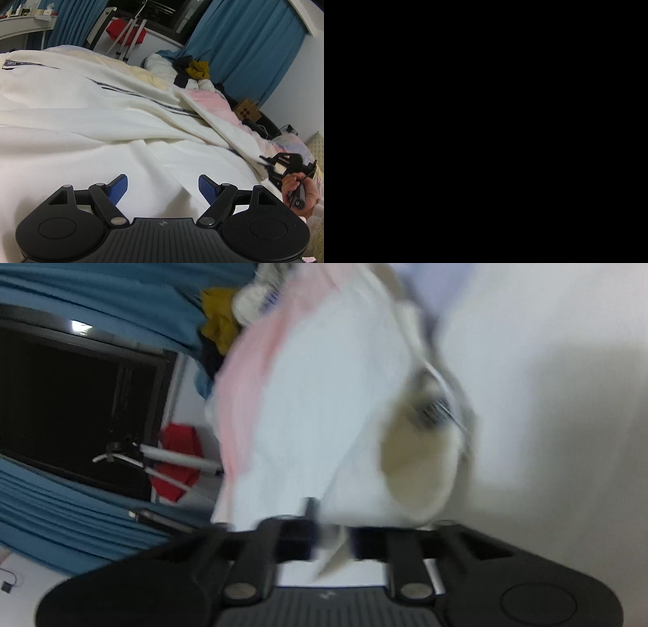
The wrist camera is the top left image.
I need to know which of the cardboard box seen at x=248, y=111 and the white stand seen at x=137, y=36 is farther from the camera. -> The cardboard box
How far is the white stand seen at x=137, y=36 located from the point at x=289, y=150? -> 1471 millimeters
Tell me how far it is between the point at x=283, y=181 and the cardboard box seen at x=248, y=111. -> 1530 millimeters
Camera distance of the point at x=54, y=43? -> 1151 millimeters
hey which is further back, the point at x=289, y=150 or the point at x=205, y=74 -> The point at x=205, y=74
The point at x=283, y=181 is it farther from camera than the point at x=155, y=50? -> No
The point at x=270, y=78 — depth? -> 1572 millimeters
